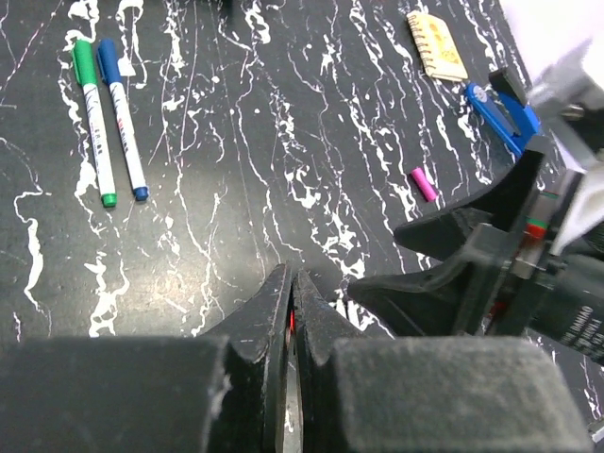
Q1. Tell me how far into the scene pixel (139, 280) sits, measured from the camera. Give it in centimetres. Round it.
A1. It's about 27 centimetres away.

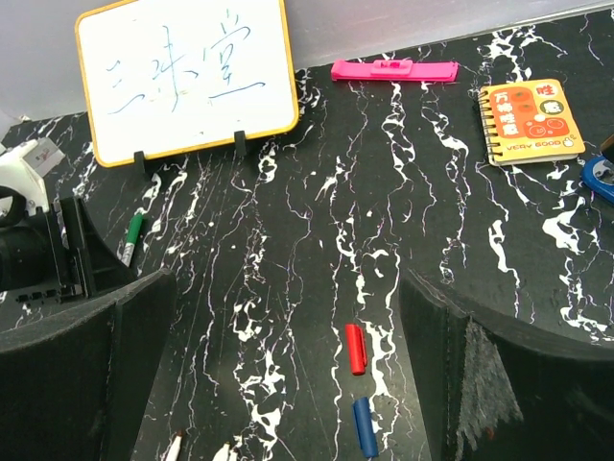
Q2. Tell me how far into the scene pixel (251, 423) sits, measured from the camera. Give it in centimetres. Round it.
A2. It's about 33 centimetres away.

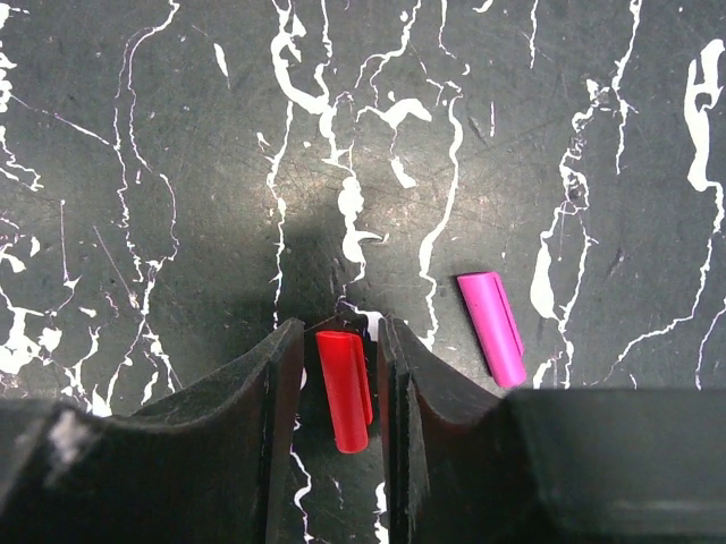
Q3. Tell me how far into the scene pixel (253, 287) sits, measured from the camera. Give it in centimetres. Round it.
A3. It's about 15 centimetres away.

